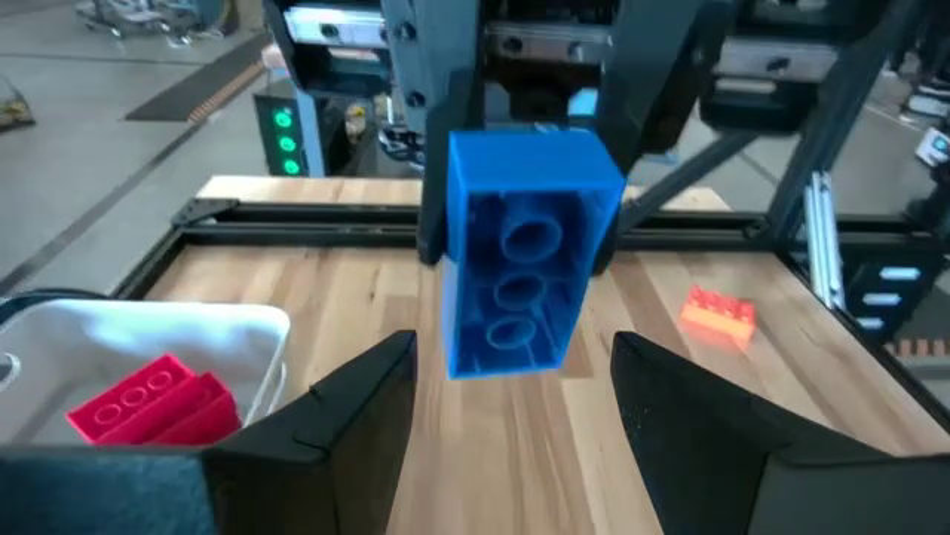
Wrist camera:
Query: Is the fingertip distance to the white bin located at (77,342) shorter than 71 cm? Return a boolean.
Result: True
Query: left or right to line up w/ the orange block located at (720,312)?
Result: My answer: right.
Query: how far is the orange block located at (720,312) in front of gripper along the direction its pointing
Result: Still 34.0 cm.
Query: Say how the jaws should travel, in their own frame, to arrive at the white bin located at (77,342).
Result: Move the gripper 32.4 cm left, 12.3 cm down and 23.3 cm forward.
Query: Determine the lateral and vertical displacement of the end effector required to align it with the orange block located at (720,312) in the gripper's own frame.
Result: You'd move 23.1 cm right and 14.6 cm down.
